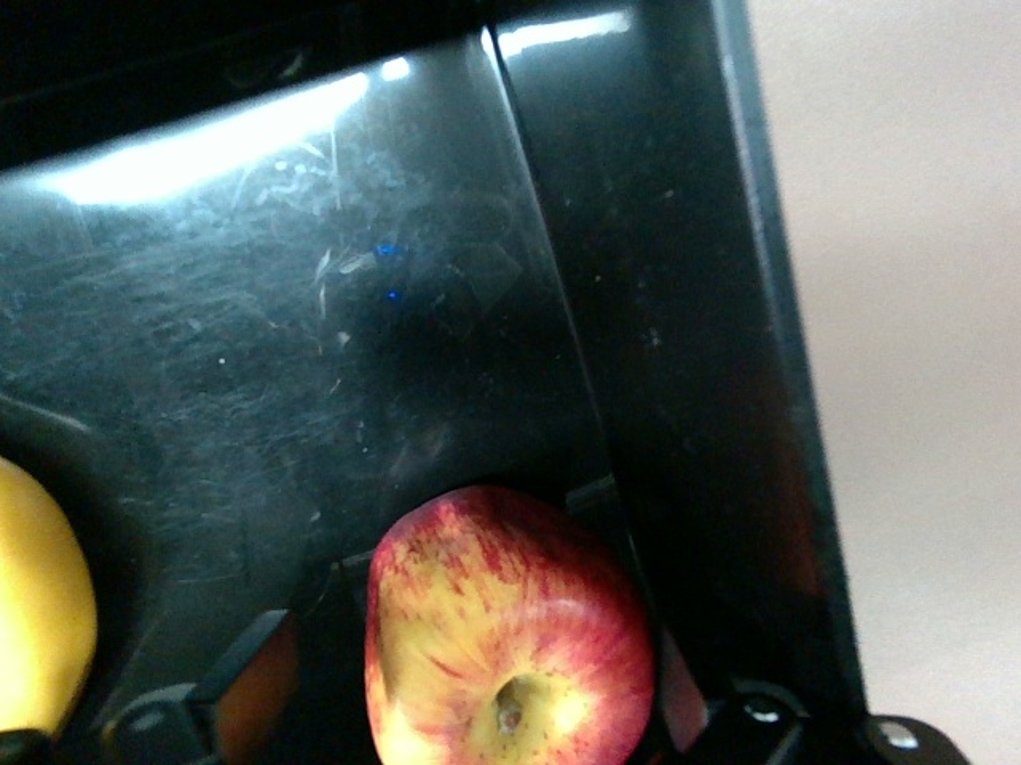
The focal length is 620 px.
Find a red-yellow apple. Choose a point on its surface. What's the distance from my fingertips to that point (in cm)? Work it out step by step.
Where the fingertips would meet: at (476, 623), depth ≈ 16.4 cm
Red-yellow apple: at (511, 636), depth ≈ 12.5 cm
Forward = object depth − fingertip depth = 12.5 − 16.4 = -3.9 cm
Right of the fingertips ≈ 0.9 cm
Down from the fingertips ≈ -1.2 cm
Straight-line distance = √(forward² + right² + down²) = √((-3.9)² + 0.9² + (-1.2)²) = 4.2 cm
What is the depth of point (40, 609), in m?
0.14
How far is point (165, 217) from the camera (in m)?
0.15
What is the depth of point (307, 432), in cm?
17.3
